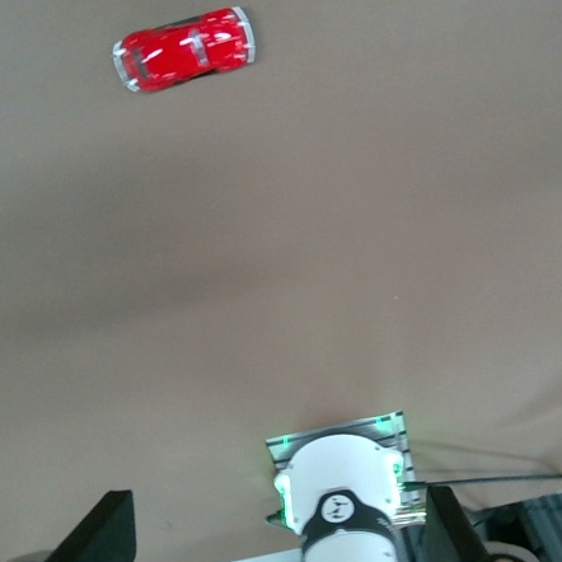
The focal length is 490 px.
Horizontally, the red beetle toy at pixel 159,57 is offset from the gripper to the left.
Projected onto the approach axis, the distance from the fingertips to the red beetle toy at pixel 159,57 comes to 10.7 inches.
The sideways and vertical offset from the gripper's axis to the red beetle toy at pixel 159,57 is 4.7 inches to the left and 9.9 inches up.
